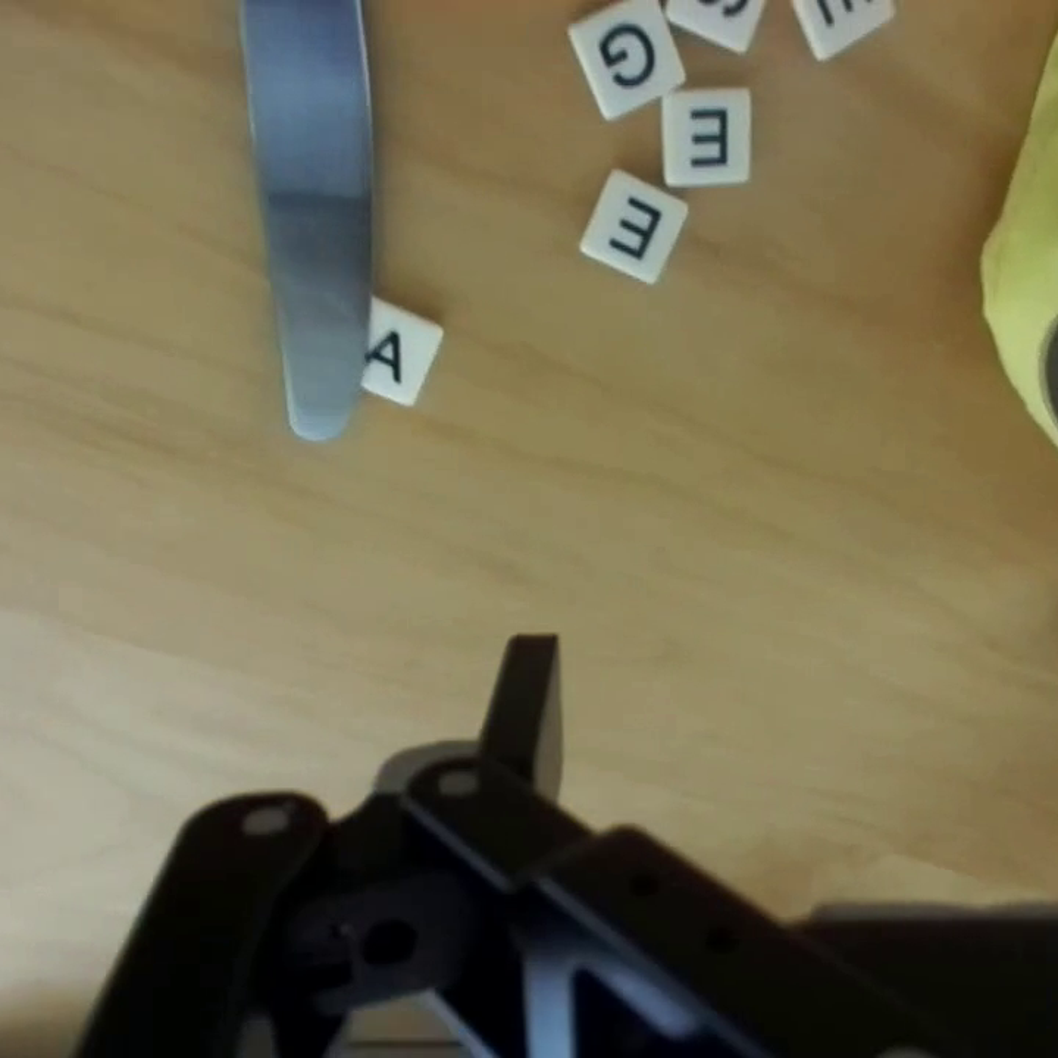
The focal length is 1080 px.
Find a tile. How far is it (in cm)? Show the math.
Position in the image: (637, 222)
Edge pixels: (615, 268), (653, 185)
Apparent size = sqrt((653 - 615)^2 + (268 - 185)^2) = 91 px
Actual size ≈ 1.9 cm
Distance = focal length * actual size / apparent size = 1080 * 1.9 / 91 = 22.5 cm
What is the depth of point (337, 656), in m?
0.27
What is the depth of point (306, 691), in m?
0.27
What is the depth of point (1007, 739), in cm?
32.8
